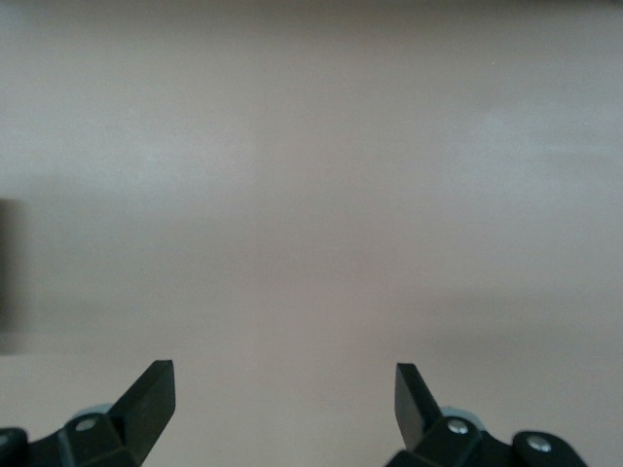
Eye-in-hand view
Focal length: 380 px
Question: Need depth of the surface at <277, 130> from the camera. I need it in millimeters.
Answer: 577 mm.

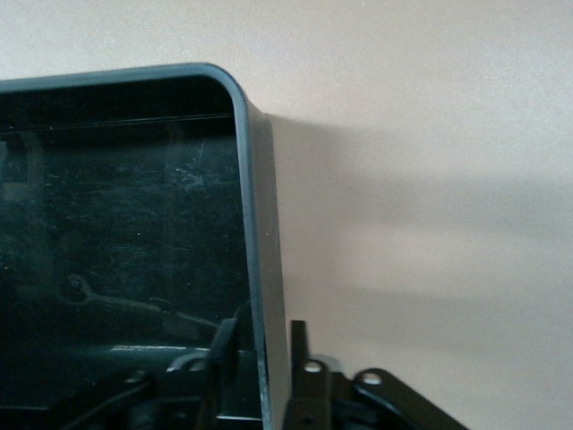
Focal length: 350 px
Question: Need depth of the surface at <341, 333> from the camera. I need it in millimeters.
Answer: 221 mm.

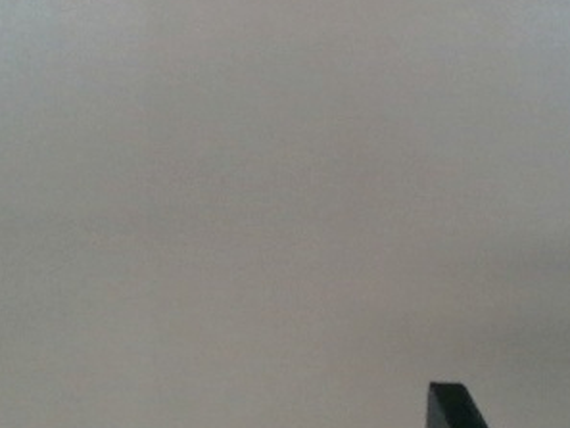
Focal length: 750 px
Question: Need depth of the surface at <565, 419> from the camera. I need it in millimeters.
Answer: 615 mm.

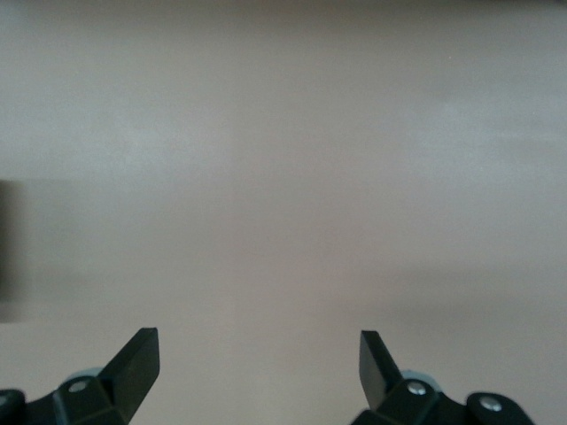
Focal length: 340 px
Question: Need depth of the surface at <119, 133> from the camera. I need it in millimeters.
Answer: 579 mm.

